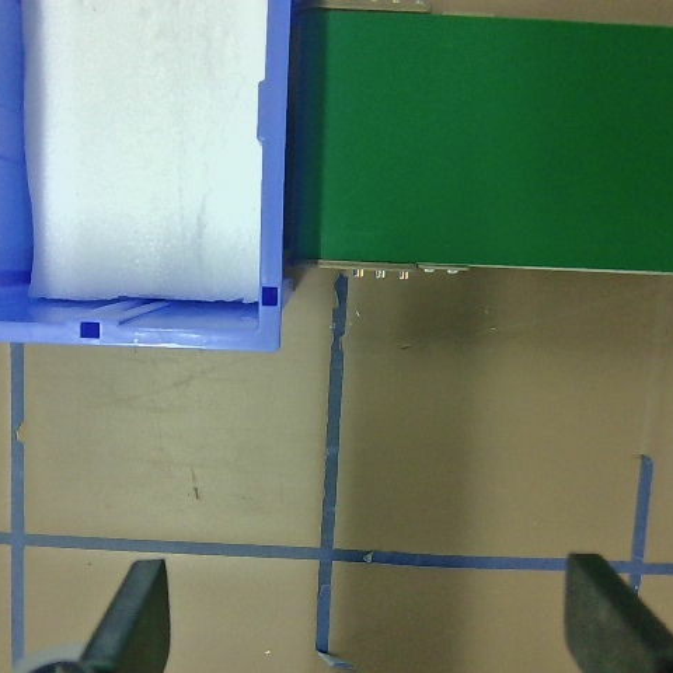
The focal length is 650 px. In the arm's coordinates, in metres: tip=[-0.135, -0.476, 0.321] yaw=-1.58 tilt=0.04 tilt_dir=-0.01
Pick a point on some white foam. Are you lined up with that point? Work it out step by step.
White foam: at (143, 147)
Where the gripper would land: (331, 382)
Gap right in the image ≈ -0.123 m
Gap up in the image ≈ 0.167 m
Image right, in the arm's axes = (cos(yaw), sin(yaw)) = (cos(-1.58), sin(-1.58)) = (-0.009, -1.000)
Image up, in the arm's axes = (-sin(yaw), cos(yaw)) = (1.000, -0.009)
Move = gap right × image right + gap up × image up = -0.123 × (-0.009, -1.000) + 0.167 × (1.000, -0.009) = (0.168, 0.121) m
New position = tip + move = (-0.135, -0.476) + (0.168, 0.121) = (0.033, -0.355) m
Distance to move = √(0.168² + 0.121²) = 0.207 m
Lined up (within 0.02 m)? 0.207 ≥ 0.02, so no
